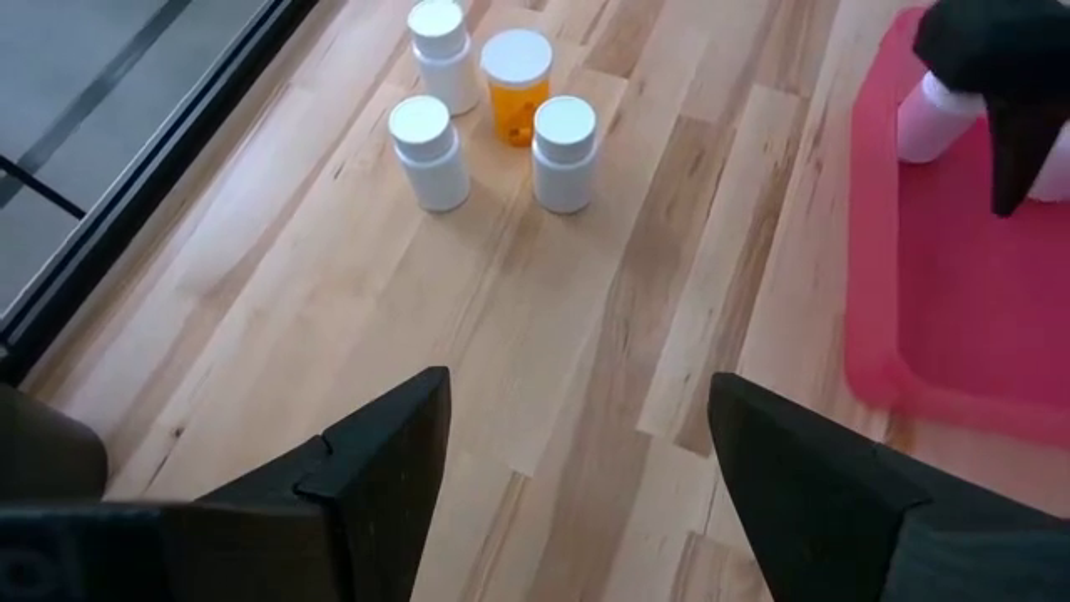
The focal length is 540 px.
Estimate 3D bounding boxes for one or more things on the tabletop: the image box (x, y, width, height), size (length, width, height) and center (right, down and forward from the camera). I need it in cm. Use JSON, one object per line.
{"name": "white pill bottle", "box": [532, 95, 67, 119], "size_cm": [3.8, 3.7, 7.0], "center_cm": [1.8, -8.6, 34.2]}
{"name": "white pill bottle", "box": [388, 95, 83, 117], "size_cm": [4.1, 3.7, 7.0], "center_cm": [-6.5, -8.7, 34.5]}

